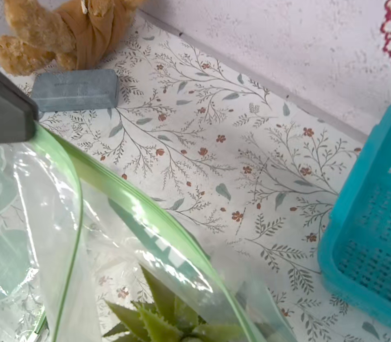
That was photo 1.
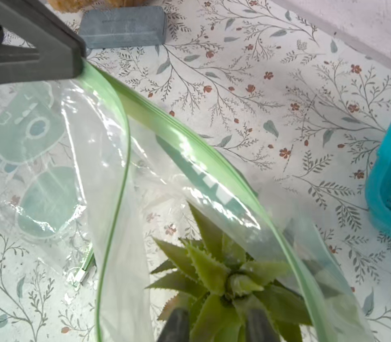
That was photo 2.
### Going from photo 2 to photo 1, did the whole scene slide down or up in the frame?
Down.

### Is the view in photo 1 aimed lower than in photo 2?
No.

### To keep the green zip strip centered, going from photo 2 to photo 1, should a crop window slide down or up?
Down.

